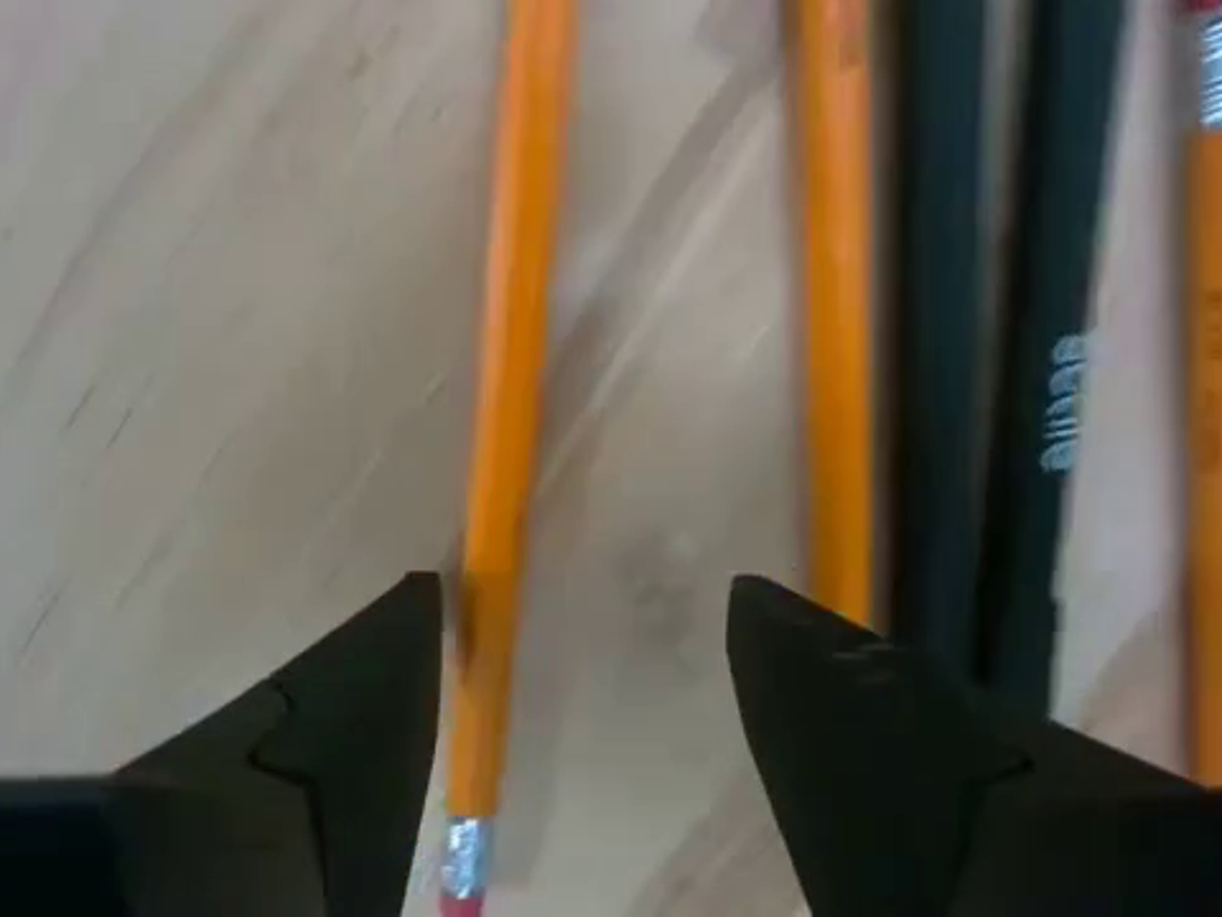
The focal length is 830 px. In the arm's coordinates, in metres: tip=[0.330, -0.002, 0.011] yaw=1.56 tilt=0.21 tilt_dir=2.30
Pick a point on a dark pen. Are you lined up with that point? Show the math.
Dark pen: at (1039, 357)
Spot straight below the gripper: (579, 593)
Offset right in the picture ~ 0.059 m
Offset up in the picture ~ 0.033 m
Picture right, in the arm's axes = (cos(yaw), sin(yaw)) = (cos(1.56), sin(1.56)) = (0.011, 1.000)
Picture up, in the arm's axes = (-sin(yaw), cos(yaw)) = (-1.000, 0.011)
Move = offset right * picture right + offset up * picture up = 0.059 * (0.011, 1.000) + 0.033 * (-1.000, 0.011) = (-0.032, 0.059) m
Goal = tip + move = (0.330, -0.002) + (-0.032, 0.059) = (0.298, 0.057) m
Length of the move = sqrt((-0.032)**2 + 0.059**2) = 0.067 m
Lined up (within 0.02 m)? 0.067 >= 0.02, so no
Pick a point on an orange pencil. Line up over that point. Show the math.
Orange pencil: at (505, 436)
Spot straight below the gripper: (579, 593)
Offset right in the picture ~ -0.010 m
Offset up in the picture ~ 0.024 m
Picture right, in the arm's axes = (cos(yaw), sin(yaw)) = (cos(1.56), sin(1.56)) = (0.011, 1.000)
Picture up, in the arm's axes = (-sin(yaw), cos(yaw)) = (-1.000, 0.011)
Move = offset right * picture right + offset up * picture up = -0.010 * (0.011, 1.000) + 0.024 * (-1.000, 0.011) = (-0.024, -0.010) m
Goal = tip + move = (0.330, -0.002) + (-0.024, -0.010) = (0.306, -0.012) m
Length of the move = sqrt((-0.024)**2 + (-0.010)**2) = 0.026 m
Lined up already (within 0.02 m)? 0.026 >= 0.02, so no
